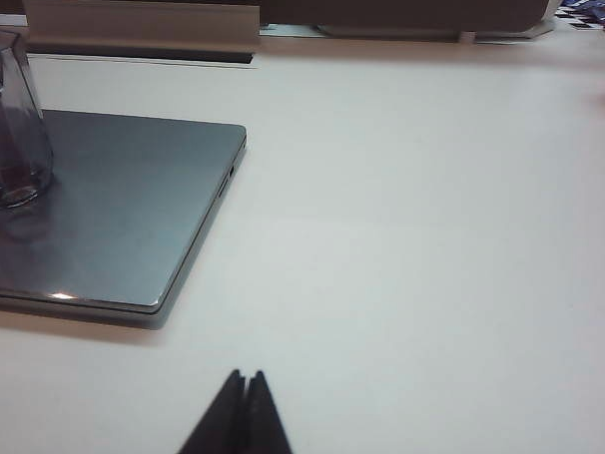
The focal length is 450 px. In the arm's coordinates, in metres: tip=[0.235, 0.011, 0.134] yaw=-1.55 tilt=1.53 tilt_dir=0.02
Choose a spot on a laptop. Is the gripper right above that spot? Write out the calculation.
Laptop: pixel (127, 210)
Where the gripper would land: below the picture
Offset right in the picture: about -0.108 m
Offset up in the picture: about 0.204 m
Picture right, in the arm's axes = (cos(yaw), sin(yaw)) = (cos(-1.55), sin(-1.55)) = (0.021, -1.000)
Picture up, in the arm's axes = (-sin(yaw), cos(yaw)) = (1.000, 0.021)
Move = offset right * picture right + offset up * picture up = -0.108 * (0.021, -1.000) + 0.204 * (1.000, 0.021) = (0.202, 0.112) m
Goal = tip + move = (0.235, 0.011) + (0.202, 0.112) = (0.437, 0.123) m
Length of the move = sqrt(0.202^2 + 0.112^2) = 0.231 m
Lined up (within 0.02 m)? 0.231 >= 0.02, so no
